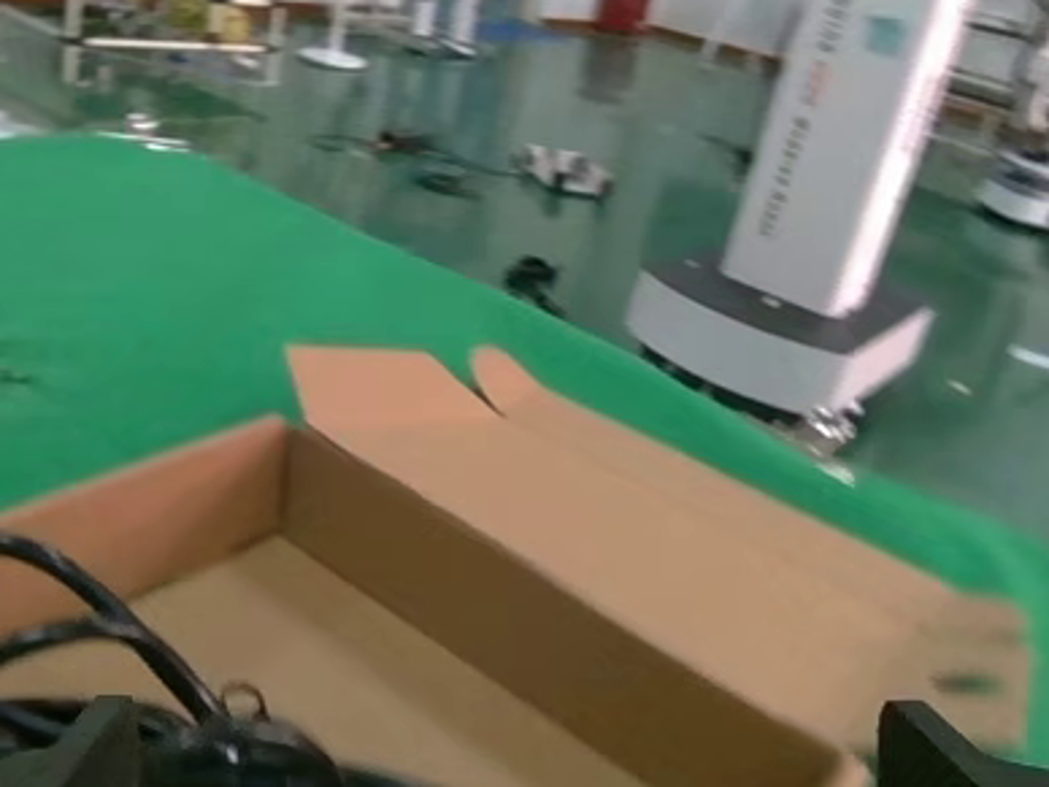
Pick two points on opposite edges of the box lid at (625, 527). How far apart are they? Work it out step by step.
Physical size ≈ 30.8 cm
Edges: (293, 362), (1024, 726)
Size in the image = √((1024 - 293)² + (726 - 362)²) = 817 px
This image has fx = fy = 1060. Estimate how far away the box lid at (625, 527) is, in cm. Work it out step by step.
Depth = focal length × physical size / size in the image = 1060 × 30.8 / 817 = 40.0 cm
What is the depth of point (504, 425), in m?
0.571
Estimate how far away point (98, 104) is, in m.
3.934
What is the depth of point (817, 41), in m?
2.272
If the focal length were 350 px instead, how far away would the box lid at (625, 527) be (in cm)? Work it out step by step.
Depth = focal length × physical size / size in the image = 350 × 30.8 / 817 = 13.2 cm
